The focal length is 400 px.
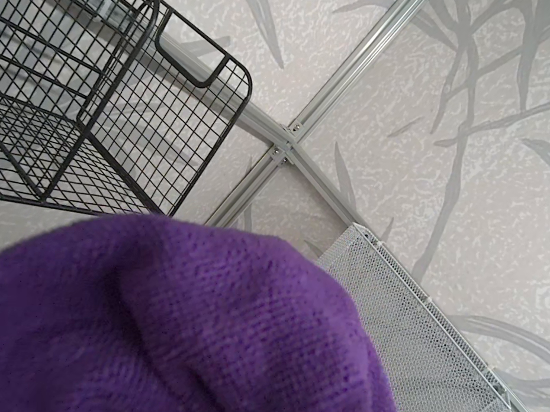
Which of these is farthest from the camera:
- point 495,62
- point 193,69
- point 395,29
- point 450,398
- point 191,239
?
point 395,29

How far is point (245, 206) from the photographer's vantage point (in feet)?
2.90

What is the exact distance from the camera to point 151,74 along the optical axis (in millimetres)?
532

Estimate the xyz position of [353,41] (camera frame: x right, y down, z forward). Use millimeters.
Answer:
(156, -296, 773)

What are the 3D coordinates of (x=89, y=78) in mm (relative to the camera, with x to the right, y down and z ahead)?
(-199, -129, 460)

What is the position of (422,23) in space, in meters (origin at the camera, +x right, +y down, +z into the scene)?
(0.290, -0.331, 0.769)

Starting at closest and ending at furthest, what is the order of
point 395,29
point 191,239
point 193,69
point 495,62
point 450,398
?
point 191,239, point 193,69, point 450,398, point 495,62, point 395,29

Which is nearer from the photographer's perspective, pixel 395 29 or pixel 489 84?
pixel 489 84

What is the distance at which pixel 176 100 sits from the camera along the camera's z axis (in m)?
0.60

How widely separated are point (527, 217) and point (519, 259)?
0.07 m

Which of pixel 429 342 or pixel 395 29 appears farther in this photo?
pixel 395 29

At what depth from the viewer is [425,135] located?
73.7 cm

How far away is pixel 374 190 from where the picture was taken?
0.77m

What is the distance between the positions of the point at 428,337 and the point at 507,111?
0.40m

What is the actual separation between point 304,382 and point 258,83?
2.200 ft

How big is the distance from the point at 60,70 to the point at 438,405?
2.299 feet

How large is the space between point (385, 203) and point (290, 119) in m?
0.25

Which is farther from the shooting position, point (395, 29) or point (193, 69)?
point (395, 29)

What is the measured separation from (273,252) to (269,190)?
79.3cm

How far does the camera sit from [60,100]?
450mm

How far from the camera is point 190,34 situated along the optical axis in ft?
1.81

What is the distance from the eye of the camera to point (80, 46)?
1.458 ft

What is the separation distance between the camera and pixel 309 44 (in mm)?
704
